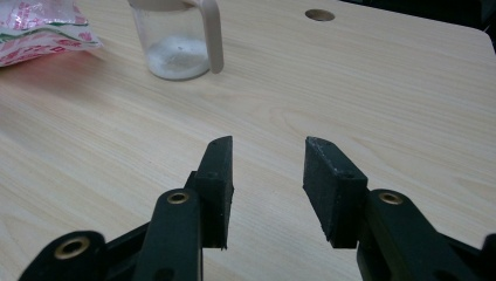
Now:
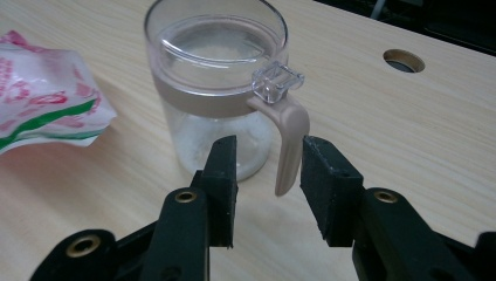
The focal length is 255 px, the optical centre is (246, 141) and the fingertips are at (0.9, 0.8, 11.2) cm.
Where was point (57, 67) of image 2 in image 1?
[60, 2]
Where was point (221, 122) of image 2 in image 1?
[170, 17]
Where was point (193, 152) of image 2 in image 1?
[160, 65]
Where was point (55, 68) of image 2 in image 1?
[58, 2]
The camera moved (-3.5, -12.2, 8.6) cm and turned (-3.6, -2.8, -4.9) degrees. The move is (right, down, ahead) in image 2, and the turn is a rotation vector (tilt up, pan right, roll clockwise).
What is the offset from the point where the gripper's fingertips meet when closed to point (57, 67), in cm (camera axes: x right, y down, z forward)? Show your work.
Same point in image 1: (60, 2)
Lens distortion: small
With the camera's turn undone = (60, 2) rotated by (3.6, 2.8, 4.9) degrees = (85, -30)
Shift in y = -30 - 67 = -97 px
Pixels from centre = -30 - 141 = -171 px
Depth = (focal length * move down - pixels from centre * move ahead) / shift = (255 * (-12.2) - (-171) * 8.6) / (-97) = (-3111 - (-1470.6)) / (-97) = -1640.4 / (-97) = 16.9 cm
Right of the camera: about -12.7 cm
Down from the camera: about -5.0 cm
Offset = (right, down, depth) - fingertips = (-12.7, -5.0, 16.9) - (0.9, 0.8, 11.2) = (-13.6, -5.8, 5.7) cm
Would the fingertips close on that exact spot? no
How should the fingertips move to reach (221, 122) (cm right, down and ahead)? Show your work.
Same point in image 1: (170, 17)
Lens distortion: small
With the camera's turn undone = (170, 17) rotated by (3.6, 2.8, 4.9) degrees = (193, -7)
Shift in y = -7 - 122 = -129 px
Pixels from centre = -7 - 141 = -148 px
Depth = (focal length * move down - pixels from centre * move ahead) / shift = (255 * (-12.2) - (-148) * 8.6) / (-129) = (-3111 - (-1272.8)) / (-129) = -1838.2 / (-129) = 14.2 cm
Right of the camera = (x - centre x) * depth / focal length = (221 - 246) * 14.2 / 255 = -1.4 cm
Down from the camera = (y - centre y) * depth / focal length = (122 - 141) * 14.2 / 255 = -1.1 cm
Offset = (right, down, depth) - fingertips = (-1.4, -1.1, 14.2) - (0.9, 0.8, 11.2) = (-2.3, -1.9, 3.0) cm
Would the fingertips close on that exact spot? no
